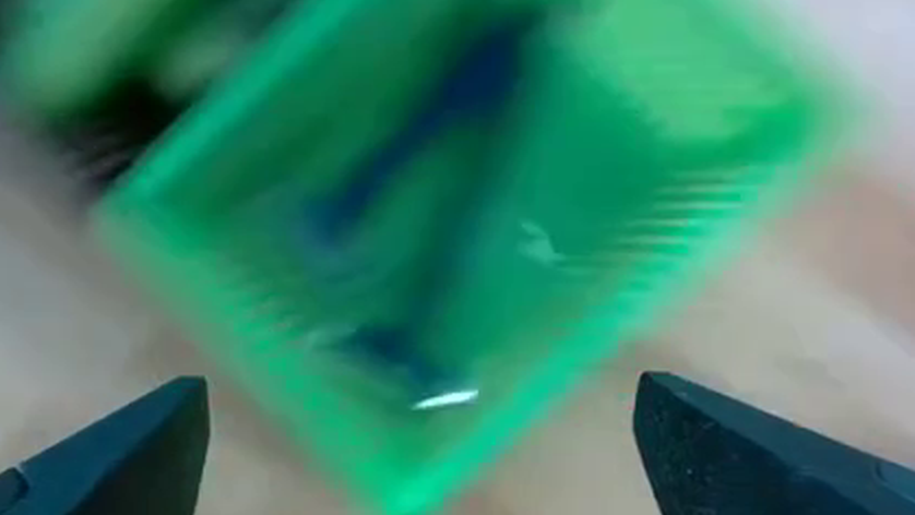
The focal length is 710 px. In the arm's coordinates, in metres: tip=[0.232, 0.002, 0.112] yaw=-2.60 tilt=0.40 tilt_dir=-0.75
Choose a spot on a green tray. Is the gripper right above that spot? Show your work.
Green tray: at (675, 118)
Where the gripper would land: (452, 365)
Error right in the image: about 0.068 m
Error up in the image: about 0.077 m
Image right, in the arm's axes = (cos(yaw), sin(yaw)) = (cos(-2.60), sin(-2.60)) = (-0.857, -0.516)
Image up, in the arm's axes = (-sin(yaw), cos(yaw)) = (0.516, -0.857)
Move = error right * image right + error up * image up = 0.068 * (-0.857, -0.516) + 0.077 * (0.516, -0.857) = (-0.019, -0.101) m
New position = tip + move = (0.232, 0.002) + (-0.019, -0.101) = (0.213, -0.099) m
Distance to move = sqrt((-0.019)^2 + (-0.101)^2) = 0.103 m
Lined up (within 0.02 m)? 0.103 >= 0.02, so no
